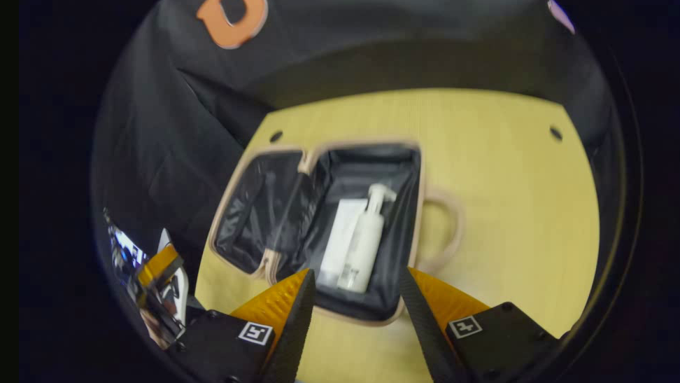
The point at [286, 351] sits 7.0 cm from the camera.
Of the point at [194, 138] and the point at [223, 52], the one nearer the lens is the point at [223, 52].
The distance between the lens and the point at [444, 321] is 7.8 cm.
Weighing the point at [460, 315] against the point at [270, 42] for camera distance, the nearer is the point at [460, 315].
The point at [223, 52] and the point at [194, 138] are 34.7 cm apart.
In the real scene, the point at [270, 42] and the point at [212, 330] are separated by 65.4 cm, point to point.
